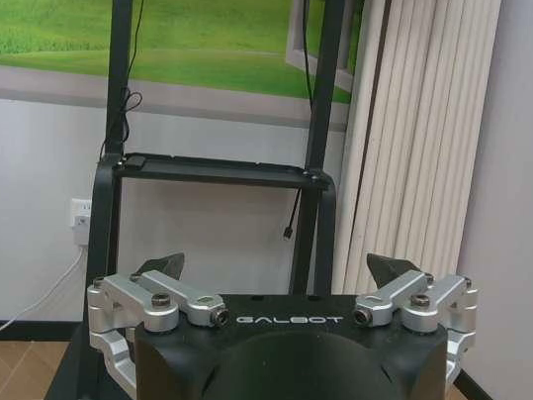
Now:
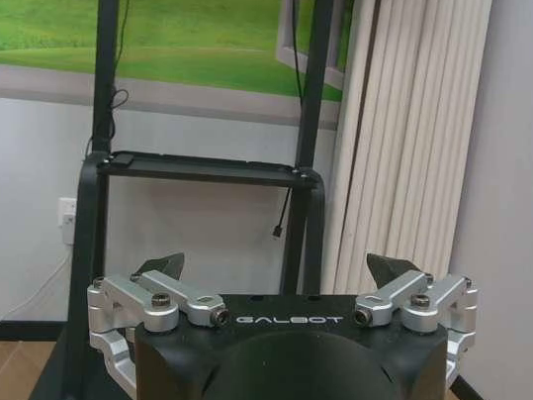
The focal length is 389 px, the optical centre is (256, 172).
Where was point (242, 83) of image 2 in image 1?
[253, 85]
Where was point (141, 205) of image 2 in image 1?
[152, 206]
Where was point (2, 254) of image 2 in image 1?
[14, 255]
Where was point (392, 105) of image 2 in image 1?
[401, 107]
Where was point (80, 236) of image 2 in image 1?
[95, 237]
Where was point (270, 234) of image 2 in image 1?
[280, 235]
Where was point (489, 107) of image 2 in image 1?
[498, 109]
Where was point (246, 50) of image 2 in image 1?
[257, 52]
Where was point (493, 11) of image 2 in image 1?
[502, 14]
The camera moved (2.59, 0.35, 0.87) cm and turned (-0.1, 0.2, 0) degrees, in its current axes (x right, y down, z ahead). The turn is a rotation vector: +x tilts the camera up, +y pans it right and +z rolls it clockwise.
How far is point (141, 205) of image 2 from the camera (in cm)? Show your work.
Same point in image 1: (152, 206)
Lens distortion: small
With the camera's turn undone = (152, 206) rotated by (0.1, -0.2, 0) degrees = (151, 205)
Shift in x = 151 − 141 = 10 px
Pixels from centre = 151 − 256 = -105 px
Depth = (focal length × move right − pixels from centre × move ahead) ÷ shift = (389 × 2.59 − (-105) × 0.87) ÷ 10 = (1007.51 − (-91.35)) ÷ 10 = 1098.86 ÷ 10 = 109.9 cm
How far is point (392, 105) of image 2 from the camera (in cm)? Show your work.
Same point in image 1: (401, 107)
Lens distortion: small
With the camera's turn undone = (401, 107) rotated by (0.1, -0.2, 0) degrees = (399, 106)
Shift in x = 399 − 392 = 7 px, too small to triangulate
Estimated depth ≈ 101.4 cm
